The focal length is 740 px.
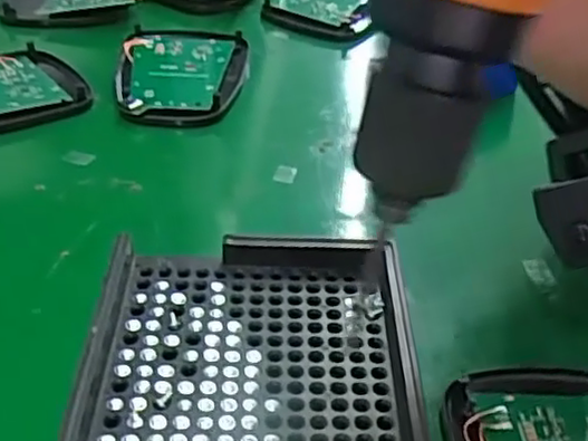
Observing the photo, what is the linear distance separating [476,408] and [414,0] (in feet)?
0.404

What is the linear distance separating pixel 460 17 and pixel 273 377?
0.375 ft

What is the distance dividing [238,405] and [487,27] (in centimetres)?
11.7

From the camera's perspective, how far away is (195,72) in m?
0.382

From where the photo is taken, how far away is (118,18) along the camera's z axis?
43.2cm

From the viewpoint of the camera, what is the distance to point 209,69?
0.384m

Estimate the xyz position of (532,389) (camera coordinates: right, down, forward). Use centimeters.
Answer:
(7.3, 5.2, 22.0)

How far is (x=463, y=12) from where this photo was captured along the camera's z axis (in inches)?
5.34

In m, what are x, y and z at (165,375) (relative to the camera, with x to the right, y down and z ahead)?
(-0.036, 0.044, 0.208)

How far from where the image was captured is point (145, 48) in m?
0.398

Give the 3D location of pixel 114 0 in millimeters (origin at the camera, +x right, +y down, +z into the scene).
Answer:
(-99, -121, 428)

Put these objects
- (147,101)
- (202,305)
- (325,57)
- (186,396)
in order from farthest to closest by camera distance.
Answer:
1. (325,57)
2. (147,101)
3. (202,305)
4. (186,396)

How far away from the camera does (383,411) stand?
19.9cm

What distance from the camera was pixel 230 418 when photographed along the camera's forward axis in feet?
0.642

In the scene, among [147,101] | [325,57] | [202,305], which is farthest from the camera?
[325,57]

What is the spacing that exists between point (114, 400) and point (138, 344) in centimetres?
2.1

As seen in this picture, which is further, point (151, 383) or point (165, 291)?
point (165, 291)

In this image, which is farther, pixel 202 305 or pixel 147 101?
pixel 147 101

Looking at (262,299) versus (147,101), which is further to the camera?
(147,101)

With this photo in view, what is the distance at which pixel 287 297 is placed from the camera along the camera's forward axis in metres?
0.234

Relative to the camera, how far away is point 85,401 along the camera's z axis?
0.196m

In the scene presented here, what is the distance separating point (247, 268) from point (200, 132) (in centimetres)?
12.5

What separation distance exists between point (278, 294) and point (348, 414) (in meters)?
0.052
